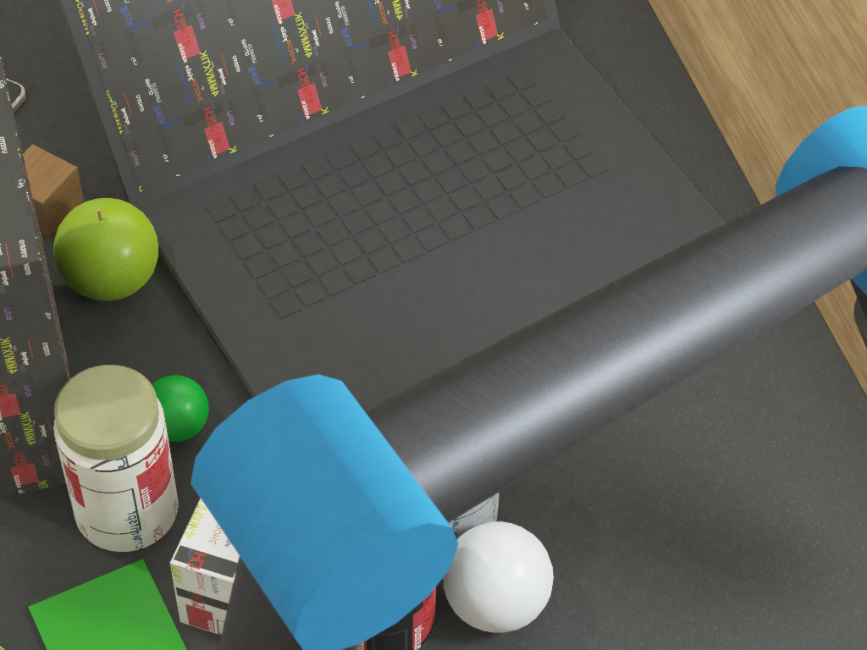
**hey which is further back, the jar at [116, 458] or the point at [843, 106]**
the point at [843, 106]

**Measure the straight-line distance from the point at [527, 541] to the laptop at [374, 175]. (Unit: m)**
0.34 meters

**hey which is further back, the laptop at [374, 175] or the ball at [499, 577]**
the laptop

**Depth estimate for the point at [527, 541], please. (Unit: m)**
1.24 meters

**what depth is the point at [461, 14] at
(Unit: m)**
1.51 meters

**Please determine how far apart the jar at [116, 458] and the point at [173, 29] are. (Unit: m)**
0.34 meters

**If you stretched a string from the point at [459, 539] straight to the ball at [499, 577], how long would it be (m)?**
0.04 meters

